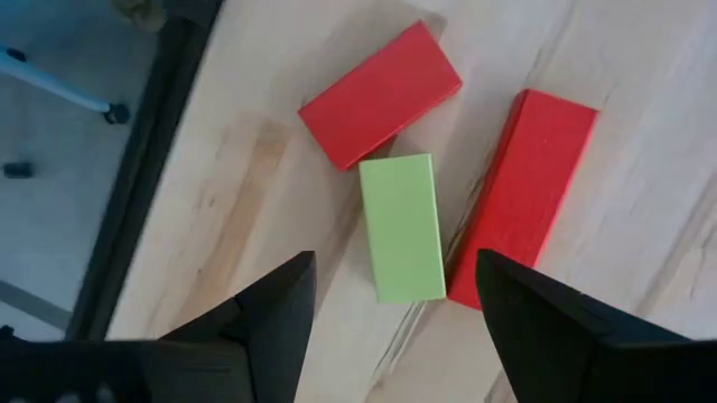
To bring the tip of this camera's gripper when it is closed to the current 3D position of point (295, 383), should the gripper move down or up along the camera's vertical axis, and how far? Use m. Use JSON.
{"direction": "down", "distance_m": 0.025}

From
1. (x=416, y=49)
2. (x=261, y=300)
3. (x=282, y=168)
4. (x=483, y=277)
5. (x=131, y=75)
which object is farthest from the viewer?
(x=131, y=75)

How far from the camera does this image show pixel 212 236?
7.06 inches

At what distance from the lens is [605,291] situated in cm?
16.3

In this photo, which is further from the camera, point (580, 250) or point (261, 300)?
point (580, 250)

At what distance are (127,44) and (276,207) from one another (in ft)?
2.544

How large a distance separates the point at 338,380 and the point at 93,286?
0.449 ft

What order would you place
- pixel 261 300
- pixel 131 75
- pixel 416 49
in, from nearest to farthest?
pixel 261 300 < pixel 416 49 < pixel 131 75

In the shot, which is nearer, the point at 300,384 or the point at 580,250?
the point at 580,250

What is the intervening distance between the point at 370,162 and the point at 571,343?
0.328 ft

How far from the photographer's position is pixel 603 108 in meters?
0.152

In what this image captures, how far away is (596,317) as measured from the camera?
64 mm

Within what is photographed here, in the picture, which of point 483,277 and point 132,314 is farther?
point 132,314

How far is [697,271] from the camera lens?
15.8cm

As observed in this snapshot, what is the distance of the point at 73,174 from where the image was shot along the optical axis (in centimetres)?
83.7

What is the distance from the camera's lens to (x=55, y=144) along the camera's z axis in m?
0.834

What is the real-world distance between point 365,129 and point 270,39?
62 millimetres

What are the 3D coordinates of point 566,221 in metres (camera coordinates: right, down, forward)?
(0.089, 0.009, 0.161)

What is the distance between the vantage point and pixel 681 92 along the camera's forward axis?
0.487 feet

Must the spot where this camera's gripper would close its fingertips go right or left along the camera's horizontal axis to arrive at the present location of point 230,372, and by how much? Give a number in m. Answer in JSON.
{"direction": "left", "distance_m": 0.031}

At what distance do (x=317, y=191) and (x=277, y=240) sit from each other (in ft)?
0.102

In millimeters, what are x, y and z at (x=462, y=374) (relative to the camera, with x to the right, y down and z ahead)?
(47, 84, 176)

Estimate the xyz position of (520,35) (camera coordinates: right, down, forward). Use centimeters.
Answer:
(6.5, -7.0, 15.2)

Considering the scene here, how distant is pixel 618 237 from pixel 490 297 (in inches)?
4.06

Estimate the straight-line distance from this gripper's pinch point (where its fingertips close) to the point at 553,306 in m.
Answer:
0.048

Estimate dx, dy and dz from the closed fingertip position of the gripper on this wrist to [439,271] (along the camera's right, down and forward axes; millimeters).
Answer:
(20, 10, 40)

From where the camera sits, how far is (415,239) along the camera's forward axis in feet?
0.490
